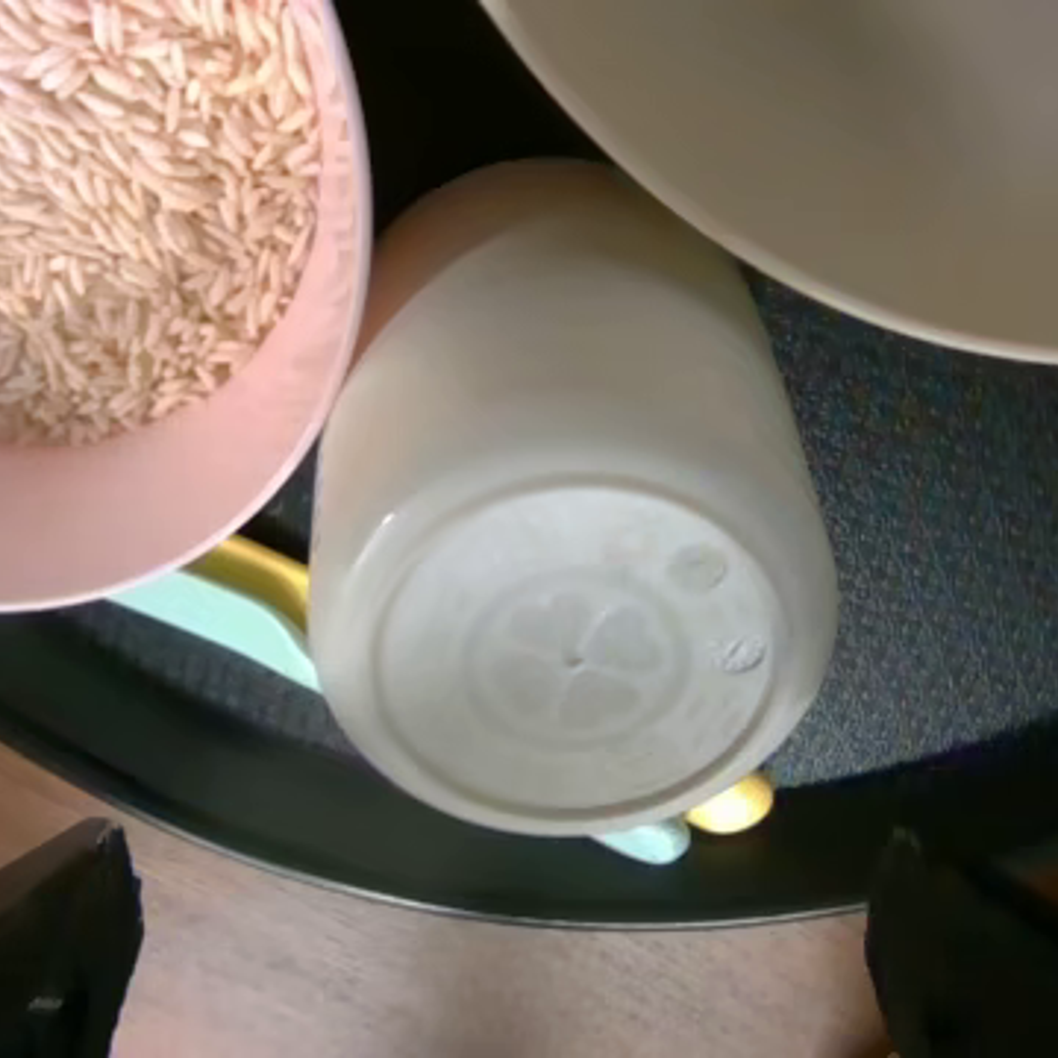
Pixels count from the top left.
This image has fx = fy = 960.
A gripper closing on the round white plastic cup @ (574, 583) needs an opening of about 5.7 centimetres.
